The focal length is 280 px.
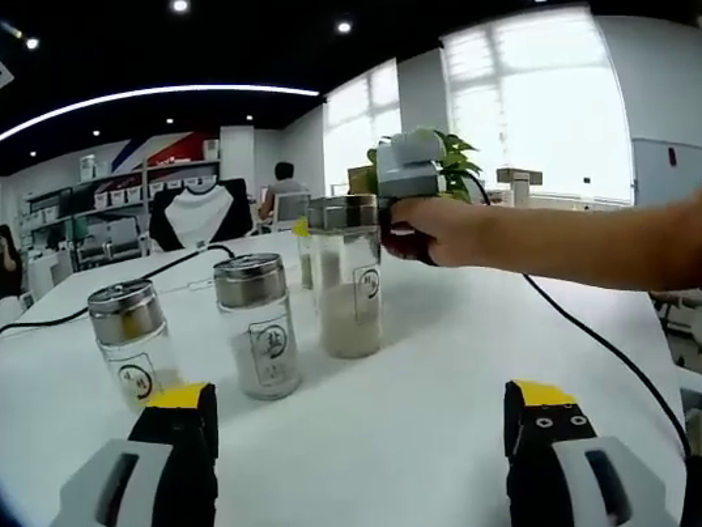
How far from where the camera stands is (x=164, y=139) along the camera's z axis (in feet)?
12.140

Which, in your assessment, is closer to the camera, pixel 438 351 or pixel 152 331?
pixel 152 331

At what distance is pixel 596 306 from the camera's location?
231 millimetres

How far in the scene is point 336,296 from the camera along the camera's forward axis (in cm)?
19.9

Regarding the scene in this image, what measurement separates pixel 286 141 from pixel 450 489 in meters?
5.673

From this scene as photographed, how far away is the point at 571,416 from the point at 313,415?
0.444 feet

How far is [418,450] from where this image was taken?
11.2 cm

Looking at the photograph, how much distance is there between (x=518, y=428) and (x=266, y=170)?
17.680 feet

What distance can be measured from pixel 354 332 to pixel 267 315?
0.247 feet

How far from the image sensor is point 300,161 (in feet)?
15.470

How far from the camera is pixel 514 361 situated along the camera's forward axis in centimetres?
17.3

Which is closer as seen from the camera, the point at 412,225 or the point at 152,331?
the point at 152,331

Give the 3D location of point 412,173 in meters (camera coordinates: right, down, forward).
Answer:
(0.061, -0.091, 0.261)

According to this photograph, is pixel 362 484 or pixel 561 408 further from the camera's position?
pixel 362 484

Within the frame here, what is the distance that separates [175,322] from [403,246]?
0.284m

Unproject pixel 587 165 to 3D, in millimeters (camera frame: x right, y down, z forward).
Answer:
(1734, -740, 1374)

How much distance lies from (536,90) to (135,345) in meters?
2.579

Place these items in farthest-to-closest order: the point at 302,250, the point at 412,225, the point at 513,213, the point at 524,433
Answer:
the point at 302,250, the point at 412,225, the point at 513,213, the point at 524,433

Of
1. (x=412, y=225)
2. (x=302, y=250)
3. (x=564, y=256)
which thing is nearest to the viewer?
(x=564, y=256)

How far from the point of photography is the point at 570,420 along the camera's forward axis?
0.060m

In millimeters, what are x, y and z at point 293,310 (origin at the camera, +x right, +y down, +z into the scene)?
(-66, 54, 310)

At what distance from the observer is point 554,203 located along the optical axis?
1.651 m

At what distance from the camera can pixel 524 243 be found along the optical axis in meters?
0.203
